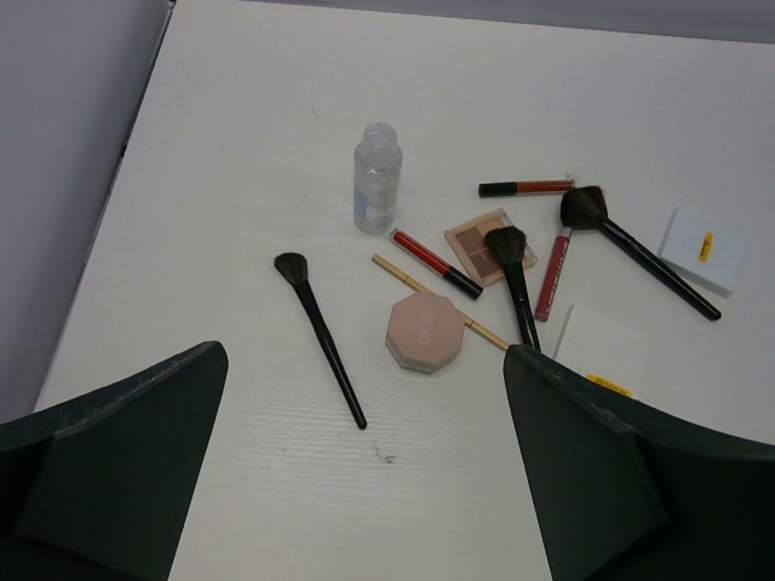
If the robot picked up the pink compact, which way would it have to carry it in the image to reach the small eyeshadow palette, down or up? up
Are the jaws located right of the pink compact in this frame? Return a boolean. false
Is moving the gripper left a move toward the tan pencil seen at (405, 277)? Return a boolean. false
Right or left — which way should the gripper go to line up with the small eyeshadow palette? right
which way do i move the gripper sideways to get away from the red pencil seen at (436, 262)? left
